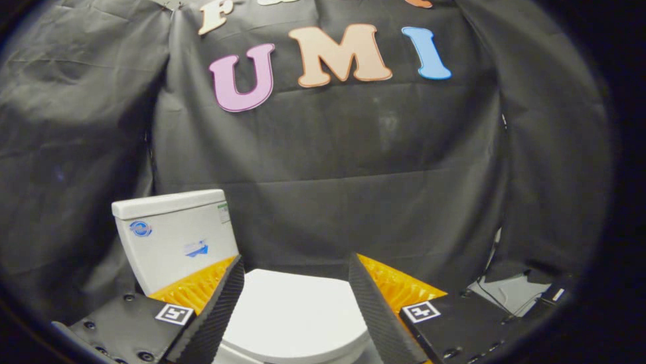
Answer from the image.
Prompt: depth from camera for the tank @ (175,235)
(Unit: centimetres) Digits only.
Response: 43

Prompt: What's the depth to the surface at (360,86)? (Unit: centimetres) Digits only.
Response: 71

Prompt: How far away does the surface at (152,263) sit from the point where this was shot? (Unit: centimetres) Digits only.
Response: 36

Prompt: If you measured straight from the surface at (374,132) to the tank @ (175,235) with a ruler, what would you get? (Unit: centimetres) Digits only.
Response: 72

